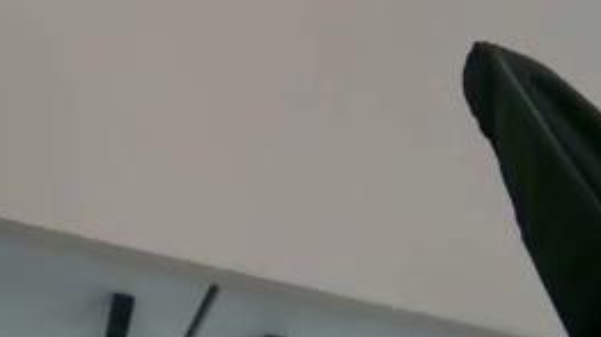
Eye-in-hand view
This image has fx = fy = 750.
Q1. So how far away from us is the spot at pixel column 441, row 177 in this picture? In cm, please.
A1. 36.8 centimeters

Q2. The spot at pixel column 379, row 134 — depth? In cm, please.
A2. 37.0 centimeters

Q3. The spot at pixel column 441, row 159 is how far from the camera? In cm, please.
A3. 37.3 centimeters

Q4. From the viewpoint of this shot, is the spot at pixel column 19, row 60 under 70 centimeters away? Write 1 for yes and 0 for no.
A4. 1

